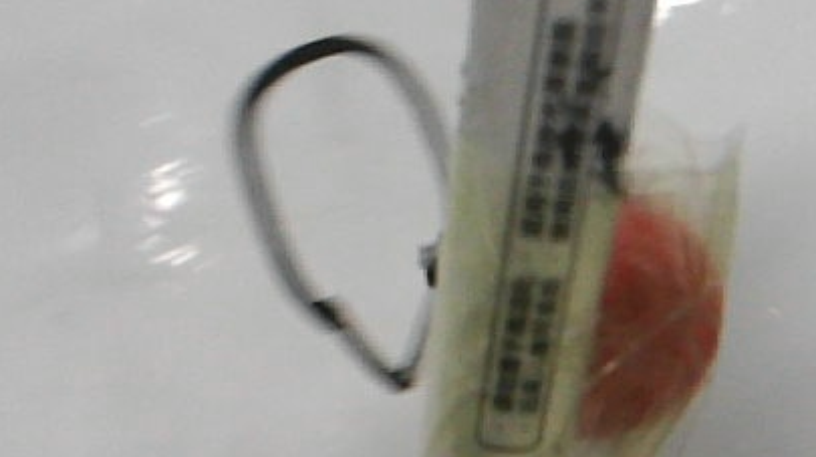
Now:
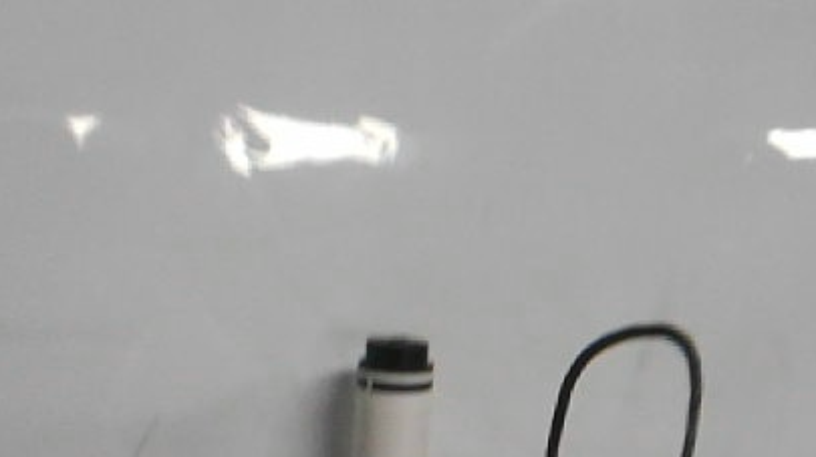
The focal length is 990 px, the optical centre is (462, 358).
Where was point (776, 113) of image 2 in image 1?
out of view
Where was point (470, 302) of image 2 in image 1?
[71, 69]
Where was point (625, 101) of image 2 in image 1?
out of view
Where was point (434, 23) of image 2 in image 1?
out of view
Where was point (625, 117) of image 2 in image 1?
out of view
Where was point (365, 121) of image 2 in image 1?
out of view
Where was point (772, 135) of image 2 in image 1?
out of view
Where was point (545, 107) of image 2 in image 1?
out of view
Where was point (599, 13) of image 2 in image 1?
out of view
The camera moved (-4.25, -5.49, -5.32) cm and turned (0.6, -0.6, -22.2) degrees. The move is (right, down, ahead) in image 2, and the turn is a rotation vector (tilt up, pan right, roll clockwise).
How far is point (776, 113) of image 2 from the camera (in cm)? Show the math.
Match in image 1: out of view, so can't triangulate
Depth ≈ 24.3 cm
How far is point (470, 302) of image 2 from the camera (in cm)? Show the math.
Match in image 1: (71, 69)
Lens distortion: small
With the camera's turn undone = (71, 69) rotated by (-0.6, 0.6, 22.2) degrees = (219, -42)
Disparity in y = -42 − 302 = -344 px
Pixels from centre = -42 − 358 = -400 px
Depth = (focal length × move down − pixels from centre × move ahead) ÷ disparity = (990 × (-5.49) − (-400) × (-5.32)) ÷ (-344) = (-5435.1 − 2128) ÷ (-344) = -7563.1 ÷ (-344) = 22.0 cm
